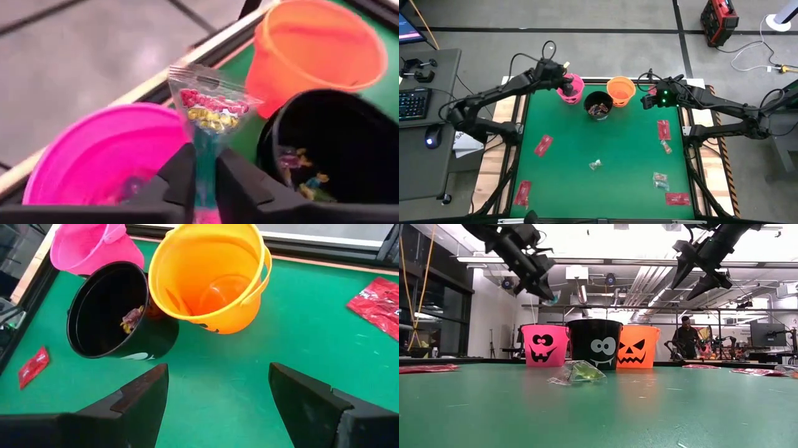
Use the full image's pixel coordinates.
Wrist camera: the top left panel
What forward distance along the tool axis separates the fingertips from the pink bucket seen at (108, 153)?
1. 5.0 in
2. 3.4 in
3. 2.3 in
1
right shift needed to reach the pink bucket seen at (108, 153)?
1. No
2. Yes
1
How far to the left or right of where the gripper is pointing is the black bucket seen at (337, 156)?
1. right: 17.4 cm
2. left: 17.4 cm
1
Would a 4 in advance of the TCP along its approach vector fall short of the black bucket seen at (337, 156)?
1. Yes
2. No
1
